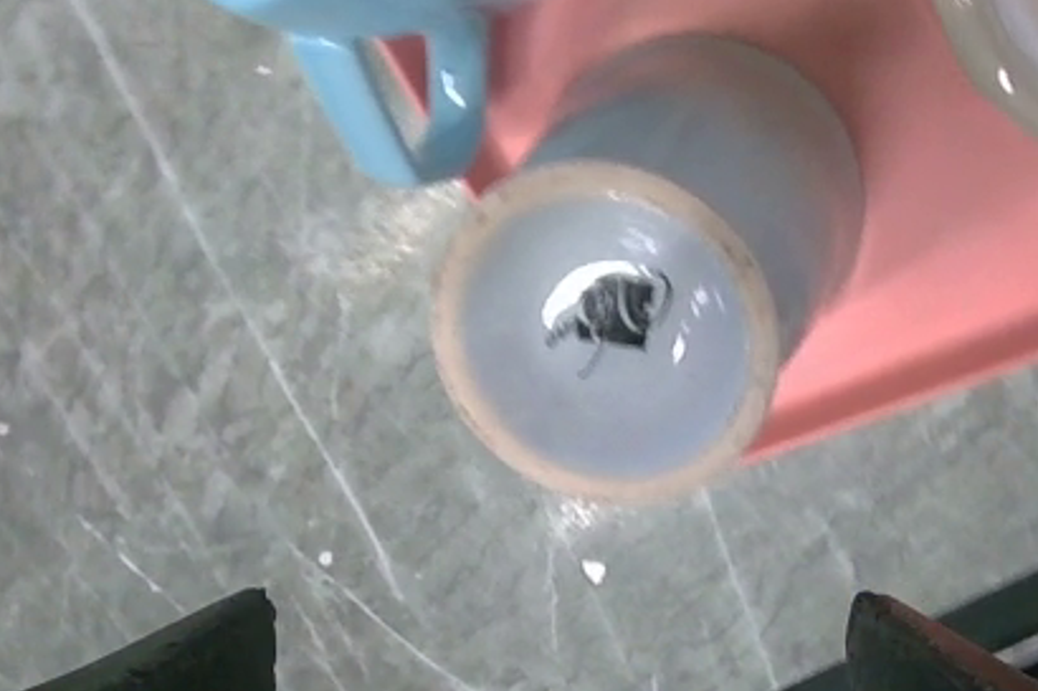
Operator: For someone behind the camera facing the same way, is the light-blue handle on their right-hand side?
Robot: No
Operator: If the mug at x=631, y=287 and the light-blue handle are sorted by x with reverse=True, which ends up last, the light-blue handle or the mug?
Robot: The light-blue handle
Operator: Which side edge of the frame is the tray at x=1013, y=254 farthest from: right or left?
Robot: Left
